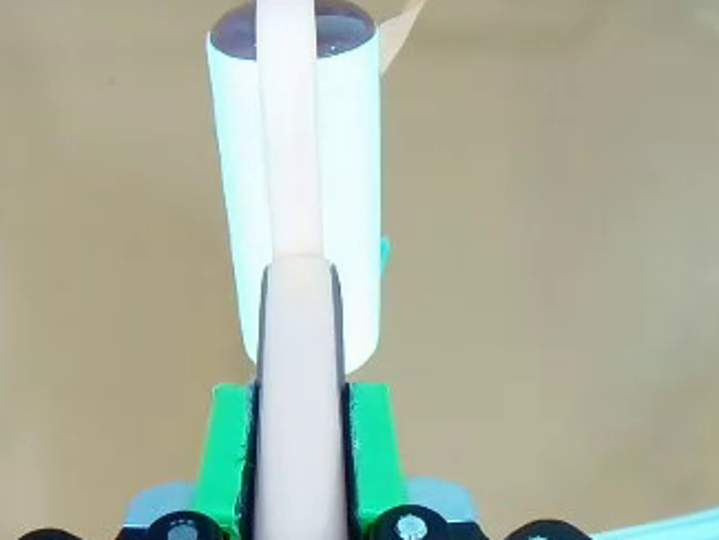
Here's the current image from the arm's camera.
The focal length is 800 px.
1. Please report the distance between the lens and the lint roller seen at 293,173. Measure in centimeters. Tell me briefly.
16.5 centimetres from the camera.
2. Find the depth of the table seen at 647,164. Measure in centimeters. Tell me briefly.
Roughly 50.5 centimetres from the viewpoint.
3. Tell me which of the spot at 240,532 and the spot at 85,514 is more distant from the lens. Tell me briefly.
The more distant is the spot at 85,514.
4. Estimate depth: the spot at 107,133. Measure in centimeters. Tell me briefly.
43.8 centimetres from the camera.
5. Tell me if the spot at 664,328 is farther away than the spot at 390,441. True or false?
True.
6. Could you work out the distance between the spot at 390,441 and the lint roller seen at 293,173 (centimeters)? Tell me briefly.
That's roughly 6.2 centimetres.
